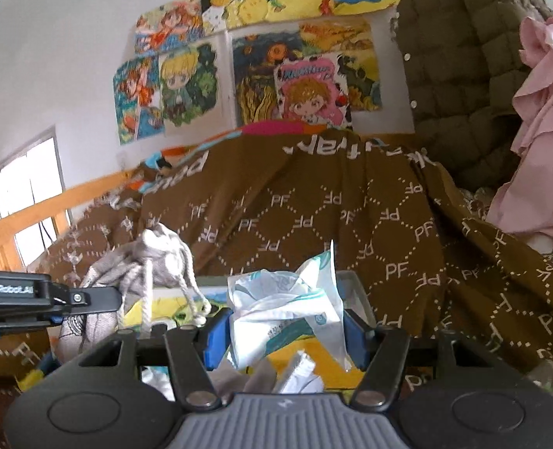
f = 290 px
Which one is more distant from the lens: the olive quilted jacket at (453, 64) or the point at (380, 52)? The point at (380, 52)
Give the depth of the point at (398, 156) relative to the camera. 21.6 inches
Let me know the depth of the point at (311, 317). 4.8 inches
Not the pixel distance, the real one: how far is the point at (380, 52) from the point at (284, 212)? 30.9 inches
please estimate depth for the point at (223, 265) 17.9 inches
What's the depth of the point at (359, 268) in this frame? 16.1 inches
what depth is the point at (103, 423) at 1.5 inches
